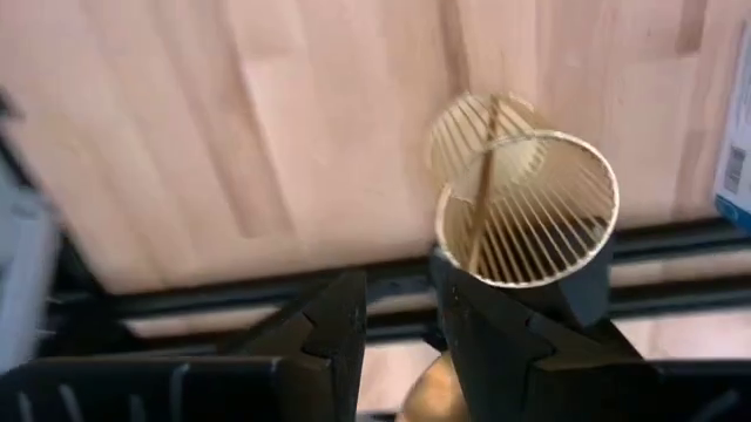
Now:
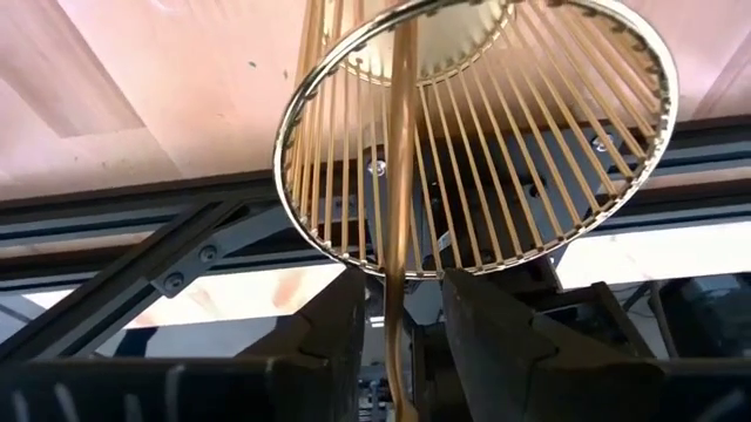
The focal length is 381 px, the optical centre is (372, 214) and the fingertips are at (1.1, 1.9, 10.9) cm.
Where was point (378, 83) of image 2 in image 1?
[465, 200]
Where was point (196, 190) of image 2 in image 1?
[310, 276]
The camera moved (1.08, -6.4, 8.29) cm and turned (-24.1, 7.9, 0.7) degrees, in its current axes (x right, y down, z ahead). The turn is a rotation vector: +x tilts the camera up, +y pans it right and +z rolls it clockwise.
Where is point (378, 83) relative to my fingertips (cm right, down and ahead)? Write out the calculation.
In image 1: (465, 200)
Lens distortion: small
Without the rotation = (465, 200) rotated by (24.1, -7.9, -0.7) degrees = (416, 28)
Shift in y = 28 − 83 = -55 px
Pixels from centre = 28 − 214 = -186 px
Depth = (focal length × move down − pixels from centre × move ahead) / shift = (381 × (-6.4) − (-186) × 8.29) / (-55) = (-2438.4 − (-1541.94)) / (-55) = -896.46 / (-55) = 16.3 cm
Right of the camera = (x − centre x) × depth / focal length = (378 − 372) × 16.3 / 381 = 0.3 cm
Down from the camera = (y − centre y) × depth / focal length = (83 − 214) × 16.3 / 381 = -5.6 cm
From the fingertips = (right, down, depth) − fingertips = (0.3, -5.6, 16.3) − (1.1, 1.9, 10.9) = (-0.8, -7.5, 5.4) cm
Would closing now pinch that exact spot? no
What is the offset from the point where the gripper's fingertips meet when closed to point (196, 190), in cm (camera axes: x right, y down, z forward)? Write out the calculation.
In image 1: (310, 276)
Lens distortion: small
Without the rotation = (310, 276) rotated by (24.1, -7.9, -0.7) degrees = (252, 113)
Shift in y = 113 − 190 = -77 px
Pixels from centre = 113 − 214 = -101 px
Depth = (focal length × move down − pixels from centre × move ahead) / shift = (381 × (-6.4) − (-101) × 8.29) / (-77) = (-2438.4 − (-837.29)) / (-77) = -1601.11 / (-77) = 20.8 cm
Right of the camera = (x − centre x) × depth / focal length = (196 − 372) × 20.8 / 381 = -9.6 cm
Down from the camera = (y − centre y) × depth / focal length = (190 − 214) × 20.8 / 381 = -1.3 cm
From the fingertips = (right, down, depth) − fingertips = (-9.6, -1.3, 20.8) − (1.1, 1.9, 10.9) = (-10.7, -3.2, 9.9) cm
Would closing now pinch that exact spot? no
